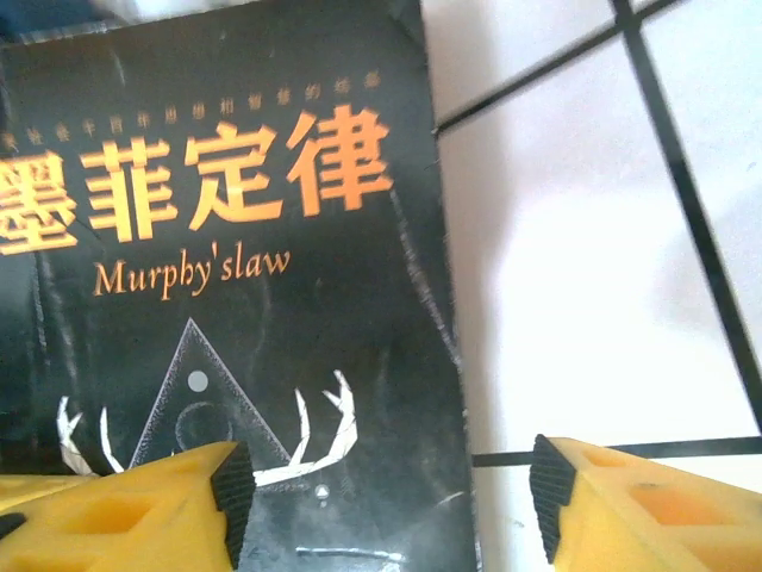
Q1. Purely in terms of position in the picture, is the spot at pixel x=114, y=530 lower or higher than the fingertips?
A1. Lower.

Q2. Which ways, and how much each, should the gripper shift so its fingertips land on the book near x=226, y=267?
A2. 4.5 cm to the left, 1.9 cm up and 5.3 cm forward.

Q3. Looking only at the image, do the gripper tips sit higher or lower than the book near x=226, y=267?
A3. Lower.

